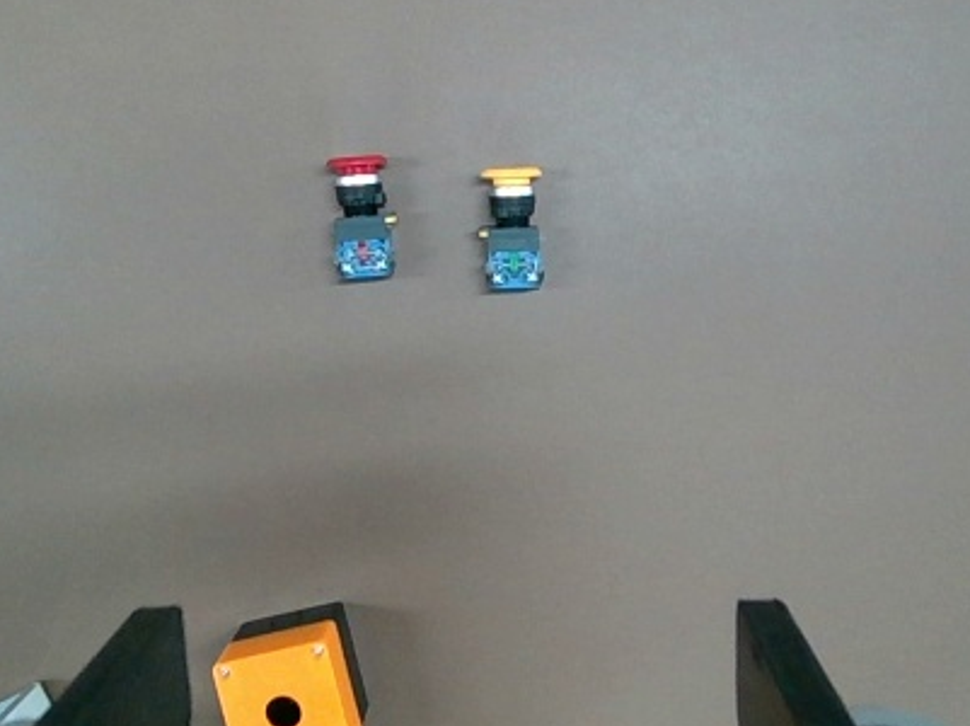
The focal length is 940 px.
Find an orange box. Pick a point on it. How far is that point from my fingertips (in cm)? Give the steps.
Where the fingertips would meet: pixel (461, 620), depth ~ 16.4 cm
Orange box: pixel (293, 690), depth ~ 56.6 cm
Ahead = object depth - fingertip depth = 56.6 - 16.4 = 40.2 cm
Right of the fingertips ~ -12.9 cm
Down from the fingertips ~ 19.0 cm
Total distance = sqrt(ahead**2 + right**2 + down**2) = sqrt(40.2**2 + (-12.9)**2 + 19.0**2) = 46.3 cm
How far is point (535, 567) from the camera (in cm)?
62.8
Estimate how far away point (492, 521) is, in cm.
62.6
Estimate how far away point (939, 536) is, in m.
0.63
